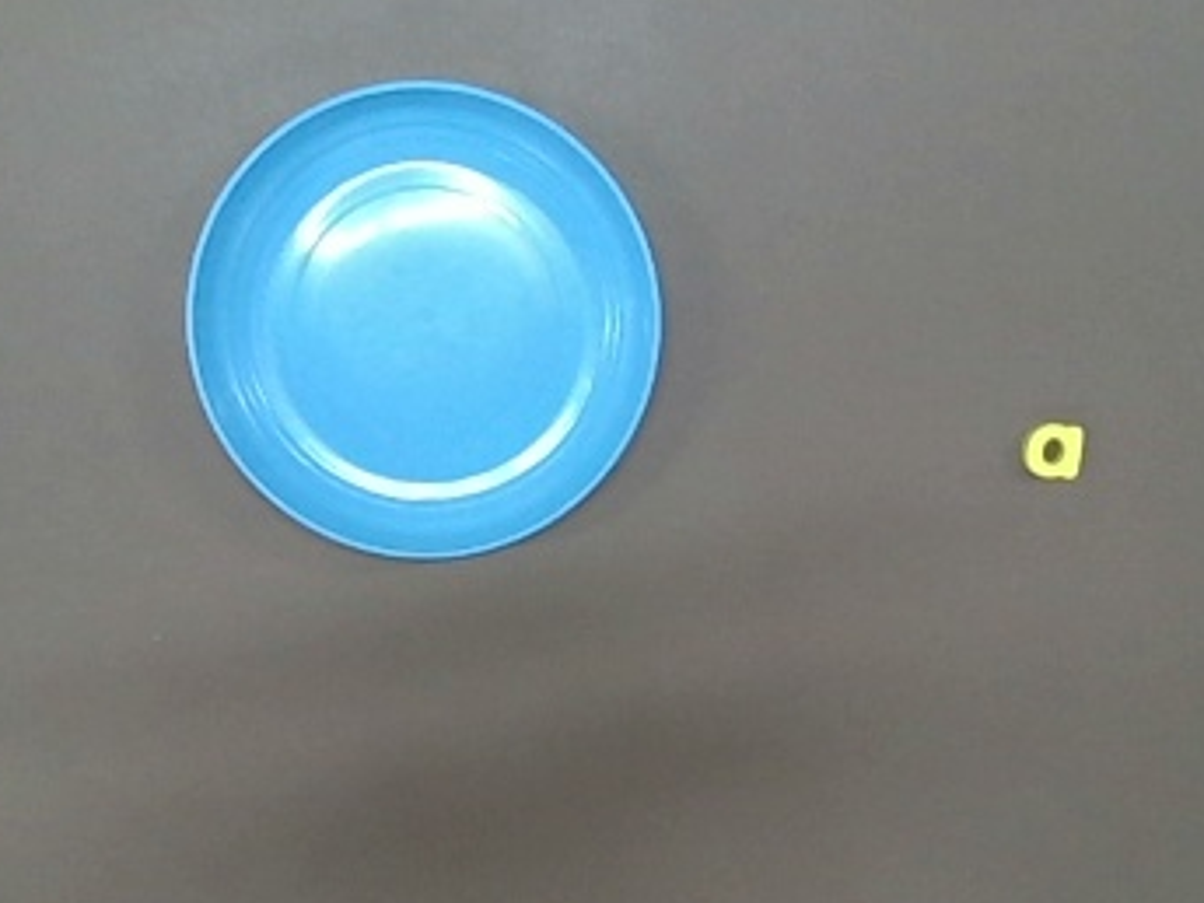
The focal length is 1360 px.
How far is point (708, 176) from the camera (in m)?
0.583
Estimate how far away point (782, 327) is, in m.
0.596
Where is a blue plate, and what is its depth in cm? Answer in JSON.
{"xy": [425, 302], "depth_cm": 58.5}
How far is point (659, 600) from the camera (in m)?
0.617
